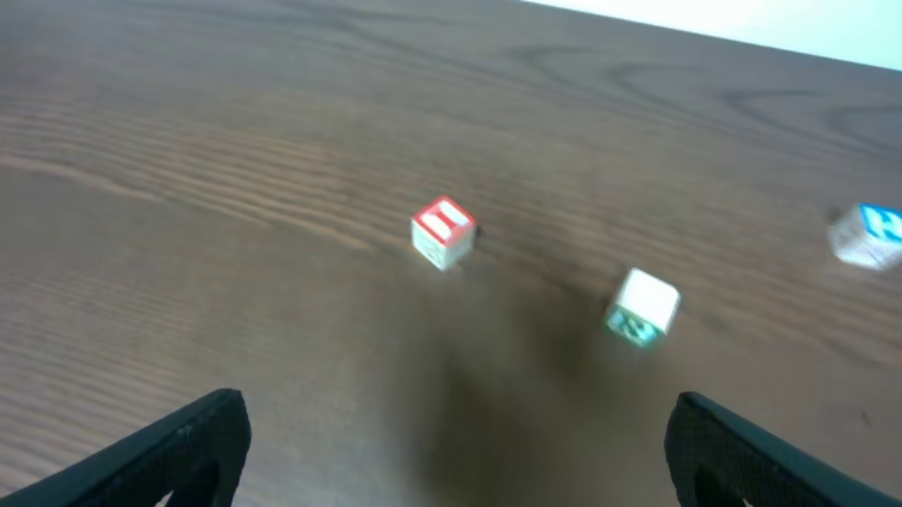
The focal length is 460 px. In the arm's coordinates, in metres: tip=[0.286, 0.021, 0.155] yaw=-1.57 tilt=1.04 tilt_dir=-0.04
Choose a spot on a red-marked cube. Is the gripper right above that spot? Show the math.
Red-marked cube: at (443, 224)
Where the gripper would land: (428, 498)
Gap right in the image ~ 0.003 m
Gap up in the image ~ 0.150 m
Image right, in the arm's axes = (cos(yaw), sin(yaw)) = (cos(-1.57), sin(-1.57)) = (0.001, -1.000)
Image up, in the arm's axes = (-sin(yaw), cos(yaw)) = (1.000, 0.001)
Move = gap right * image right + gap up * image up = 0.003 * (0.001, -1.000) + 0.150 * (1.000, 0.001) = (0.150, -0.003) m
Goal = tip + move = (0.286, 0.021) + (0.150, -0.003) = (0.436, 0.018) m
Length of the move = sqrt(0.150**2 + (-0.003)**2) = 0.150 m
Lined up (within 0.02 m)? 0.150 >= 0.02, so no
